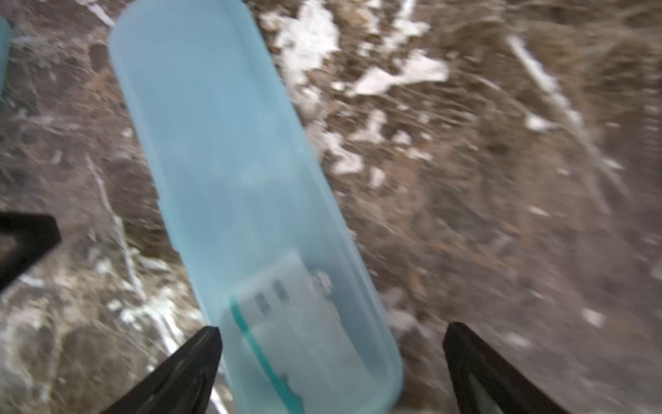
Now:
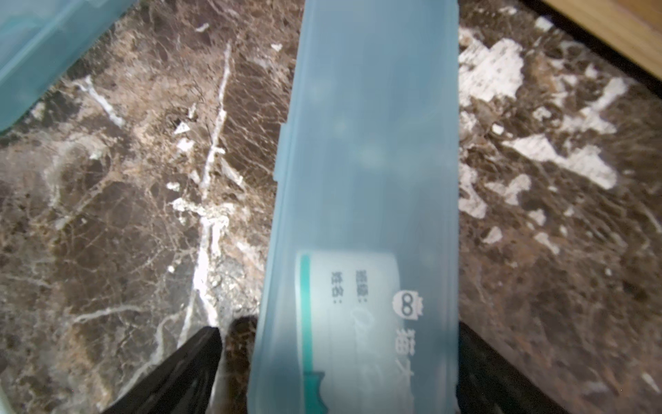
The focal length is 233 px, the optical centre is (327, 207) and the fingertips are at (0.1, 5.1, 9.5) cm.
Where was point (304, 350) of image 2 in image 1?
[263, 367]
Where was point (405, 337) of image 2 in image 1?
[330, 309]
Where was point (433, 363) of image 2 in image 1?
[359, 314]
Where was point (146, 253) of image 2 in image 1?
[126, 370]
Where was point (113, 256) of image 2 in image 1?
[102, 390]
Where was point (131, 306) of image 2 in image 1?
out of view
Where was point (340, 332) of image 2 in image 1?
[282, 335]
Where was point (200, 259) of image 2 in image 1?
[169, 346]
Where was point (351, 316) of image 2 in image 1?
[283, 319]
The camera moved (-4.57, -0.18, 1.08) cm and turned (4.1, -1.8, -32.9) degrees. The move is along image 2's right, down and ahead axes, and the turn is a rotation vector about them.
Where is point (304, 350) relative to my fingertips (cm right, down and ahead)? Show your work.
Same point in image 1: (263, 367)
Lens distortion: small
Without the rotation = (263, 367) rotated by (-4.1, 1.8, 32.9) degrees = (184, 328)
Shift in x = 184 - 304 = -120 px
Pixels from centre = 184 - 327 = -143 px
Depth = (focal length * move right - pixels from centre * move ahead) / shift = (233 * (-4.57) - (-143) * 1.08) / (-120) = (-1064.81 - (-154.44)) / (-120) = -910.37 / (-120) = 7.6 cm
Right of the camera ≈ -0.8 cm
Down from the camera ≈ 4.3 cm
Offset = (right, down, depth) - fingertips = (-0.8, 4.3, 7.6) - (0.1, 5.1, 9.5) = (-0.9, -0.8, -1.9) cm
Would closing now pinch that exact spot? maybe
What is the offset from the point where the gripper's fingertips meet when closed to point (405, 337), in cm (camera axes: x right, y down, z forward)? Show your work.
Same point in image 1: (330, 309)
Lens distortion: small
Without the rotation = (330, 309) rotated by (-4.1, 1.8, 32.9) degrees = (275, 315)
Shift in x = 275 - 405 = -130 px
Pixels from centre = 275 - 327 = -52 px
Depth = (focal length * move right - pixels from centre * move ahead) / shift = (233 * (-4.57) - (-52) * 1.08) / (-130) = (-1064.81 - (-56.16)) / (-130) = -1008.65 / (-130) = 7.8 cm
Right of the camera ≈ 2.6 cm
Down from the camera ≈ 4.1 cm
Offset = (right, down, depth) - fingertips = (2.6, 4.1, 7.8) - (0.1, 5.1, 9.5) = (2.5, -1.0, -1.7) cm
Would closing now pinch that exact spot? maybe
